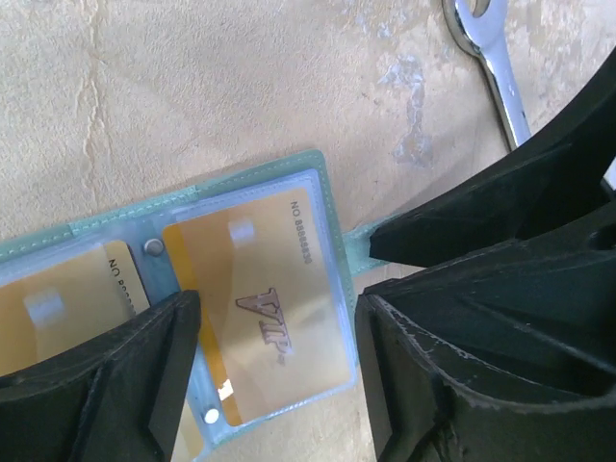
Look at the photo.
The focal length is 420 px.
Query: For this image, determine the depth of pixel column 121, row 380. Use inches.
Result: approx. 3.1 inches
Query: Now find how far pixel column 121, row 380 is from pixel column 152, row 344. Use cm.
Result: approx. 1.8 centimetres
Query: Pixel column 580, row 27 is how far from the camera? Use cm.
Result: approx. 31.1 centimetres
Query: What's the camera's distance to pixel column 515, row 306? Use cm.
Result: approx. 13.6 centimetres
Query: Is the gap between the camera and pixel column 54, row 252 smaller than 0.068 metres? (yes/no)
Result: no
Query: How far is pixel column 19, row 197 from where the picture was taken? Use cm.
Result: approx. 12.1 centimetres
